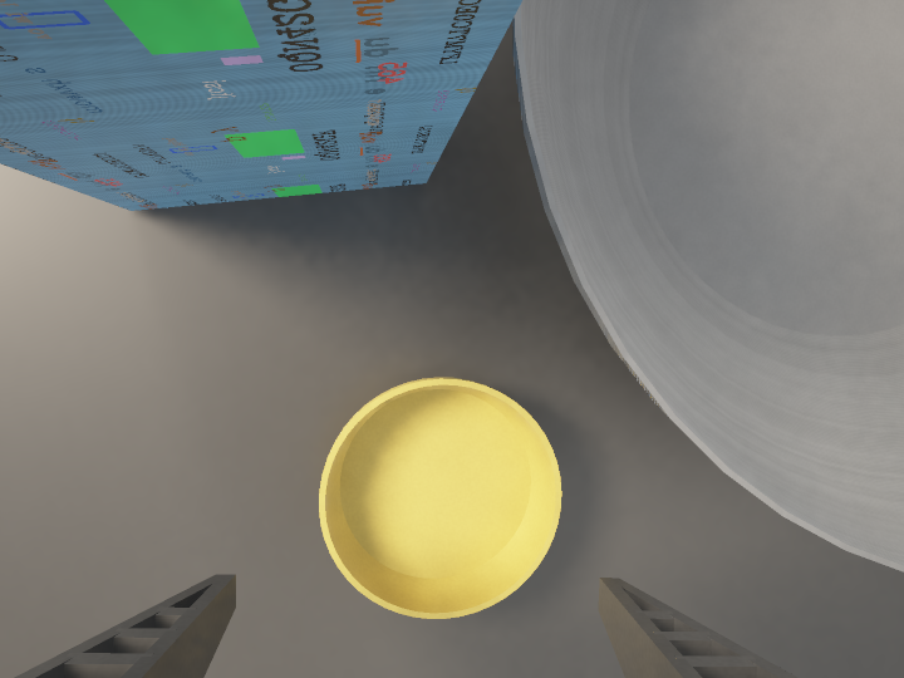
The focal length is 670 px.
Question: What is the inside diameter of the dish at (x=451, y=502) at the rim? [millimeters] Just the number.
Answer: 55

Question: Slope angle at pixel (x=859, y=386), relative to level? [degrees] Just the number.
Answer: 45

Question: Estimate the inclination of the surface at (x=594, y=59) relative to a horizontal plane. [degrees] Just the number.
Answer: 45

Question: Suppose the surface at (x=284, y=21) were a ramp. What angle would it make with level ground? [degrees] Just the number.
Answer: 90

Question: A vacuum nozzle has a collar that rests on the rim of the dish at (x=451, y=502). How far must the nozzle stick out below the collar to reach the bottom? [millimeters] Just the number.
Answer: 13

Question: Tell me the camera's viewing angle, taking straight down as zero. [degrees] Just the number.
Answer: 8

